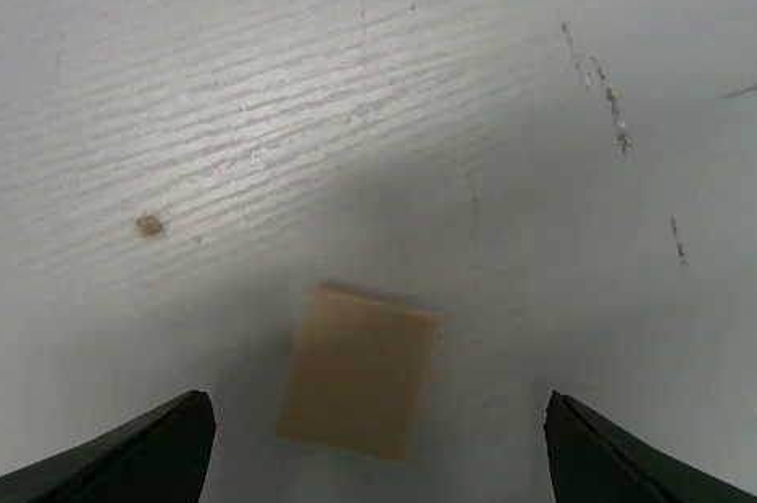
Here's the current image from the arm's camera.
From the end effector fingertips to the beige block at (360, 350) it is 0.7 inches.
